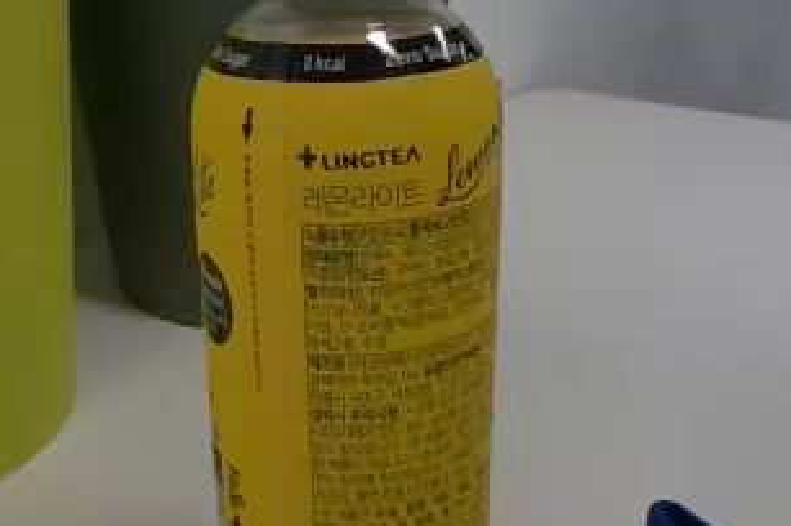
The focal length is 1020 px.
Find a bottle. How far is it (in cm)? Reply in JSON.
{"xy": [349, 163], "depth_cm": 17.7}
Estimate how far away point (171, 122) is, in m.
0.419
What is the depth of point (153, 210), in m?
0.447
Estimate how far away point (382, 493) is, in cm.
20.3
